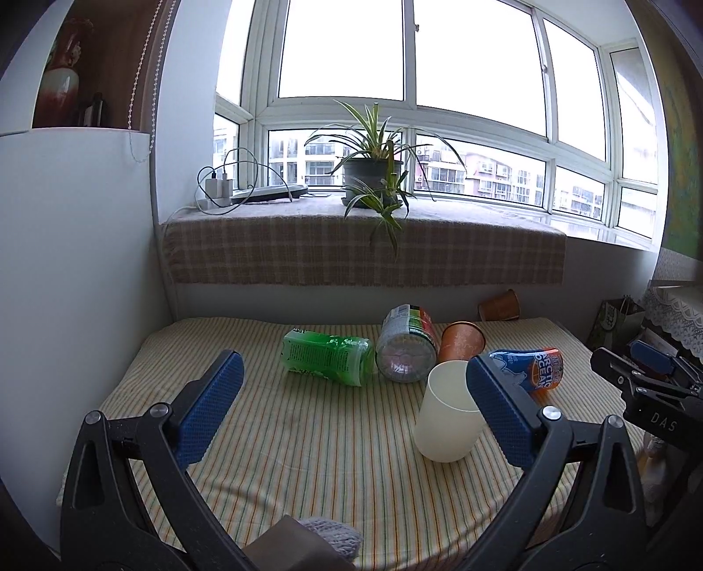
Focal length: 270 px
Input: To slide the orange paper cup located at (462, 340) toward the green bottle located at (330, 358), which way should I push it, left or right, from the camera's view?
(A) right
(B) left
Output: B
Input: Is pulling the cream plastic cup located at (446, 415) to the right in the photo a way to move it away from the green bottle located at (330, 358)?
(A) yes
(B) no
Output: A
